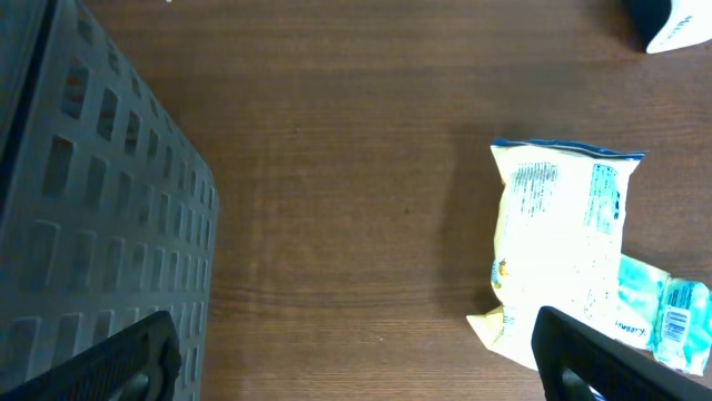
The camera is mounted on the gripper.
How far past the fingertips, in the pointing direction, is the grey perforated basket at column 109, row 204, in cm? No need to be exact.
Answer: 9
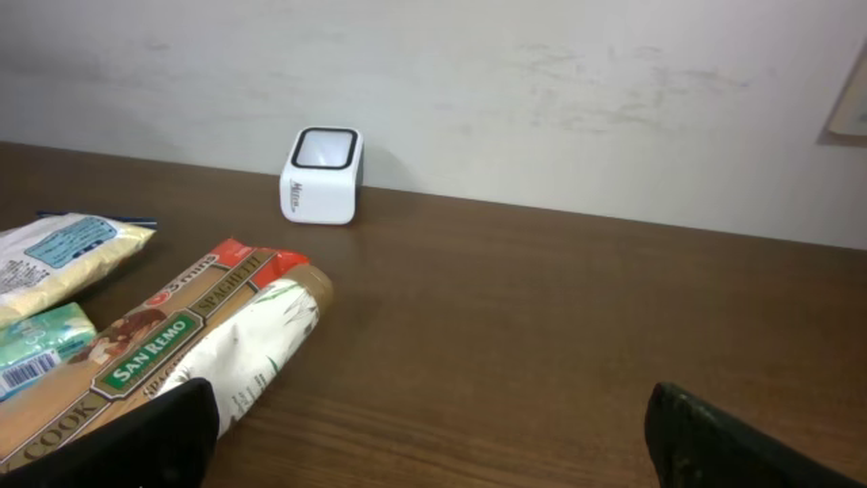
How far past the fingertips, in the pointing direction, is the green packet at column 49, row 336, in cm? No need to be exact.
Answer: 16
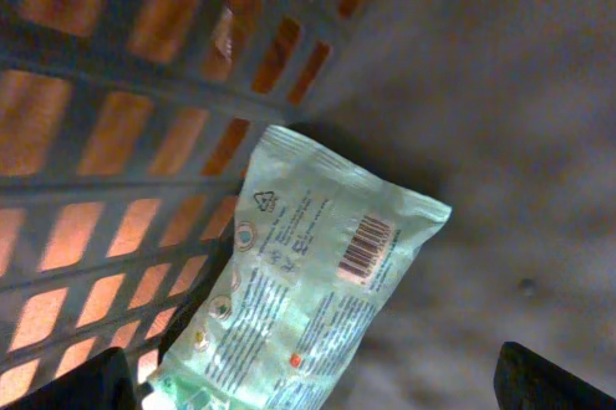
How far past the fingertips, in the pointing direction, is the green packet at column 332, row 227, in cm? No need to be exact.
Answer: 7
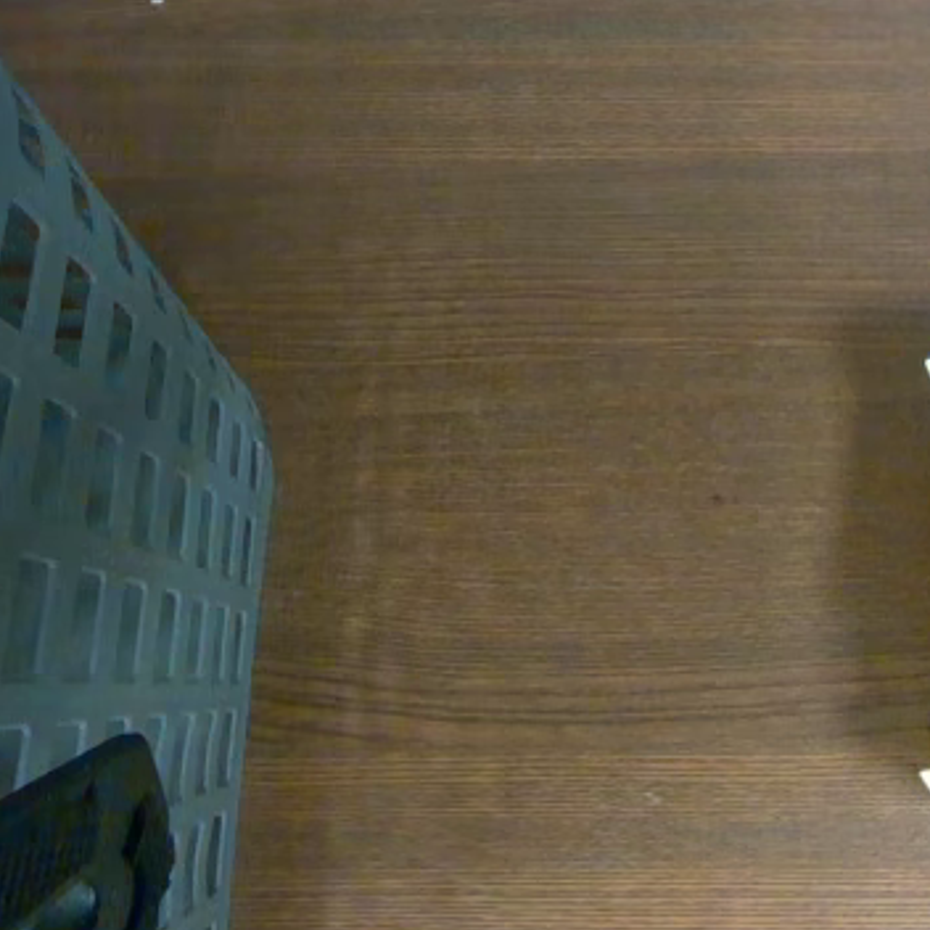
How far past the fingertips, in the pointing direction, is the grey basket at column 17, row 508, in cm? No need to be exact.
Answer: 8
